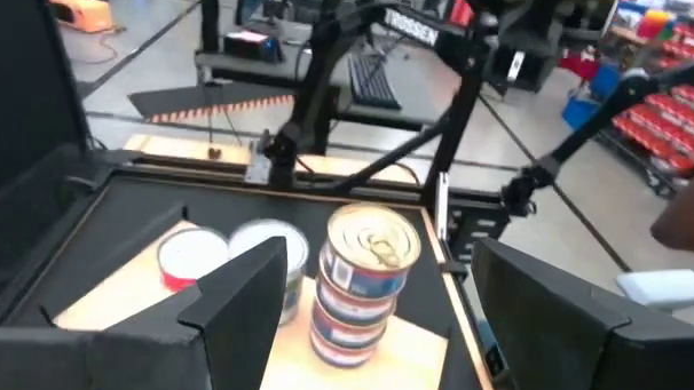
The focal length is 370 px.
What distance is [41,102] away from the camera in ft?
5.519

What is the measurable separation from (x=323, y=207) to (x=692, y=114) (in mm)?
4207

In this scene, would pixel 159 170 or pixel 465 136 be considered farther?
pixel 465 136

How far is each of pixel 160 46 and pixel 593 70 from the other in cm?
527.0

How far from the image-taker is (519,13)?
1.279 ft

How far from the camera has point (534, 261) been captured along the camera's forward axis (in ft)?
0.283

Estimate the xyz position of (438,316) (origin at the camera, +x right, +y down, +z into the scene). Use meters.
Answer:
(0.166, 0.221, 0.674)

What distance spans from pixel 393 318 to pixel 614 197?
354.4cm

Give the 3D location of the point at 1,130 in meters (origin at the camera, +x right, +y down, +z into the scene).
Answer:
(-1.486, -0.275, 1.576)

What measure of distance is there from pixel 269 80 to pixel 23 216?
79.1cm

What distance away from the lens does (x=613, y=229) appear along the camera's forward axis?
109.98 inches

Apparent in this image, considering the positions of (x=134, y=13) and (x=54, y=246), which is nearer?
(x=54, y=246)

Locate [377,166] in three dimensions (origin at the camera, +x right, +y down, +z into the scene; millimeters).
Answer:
(71, -66, 867)

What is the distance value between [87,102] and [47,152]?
126.8 centimetres

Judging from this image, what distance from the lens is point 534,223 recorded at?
266.3 cm

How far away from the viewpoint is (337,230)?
0.338 metres

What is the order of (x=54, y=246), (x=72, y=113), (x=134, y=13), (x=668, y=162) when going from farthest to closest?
(x=134, y=13), (x=668, y=162), (x=72, y=113), (x=54, y=246)

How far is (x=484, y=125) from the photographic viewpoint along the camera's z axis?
12.907 ft

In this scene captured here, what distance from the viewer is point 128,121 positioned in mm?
2697

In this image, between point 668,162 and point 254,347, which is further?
point 668,162

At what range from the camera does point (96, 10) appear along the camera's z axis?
4030 millimetres

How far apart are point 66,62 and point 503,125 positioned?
3.796 m

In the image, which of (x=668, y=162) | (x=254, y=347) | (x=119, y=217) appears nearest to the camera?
(x=254, y=347)
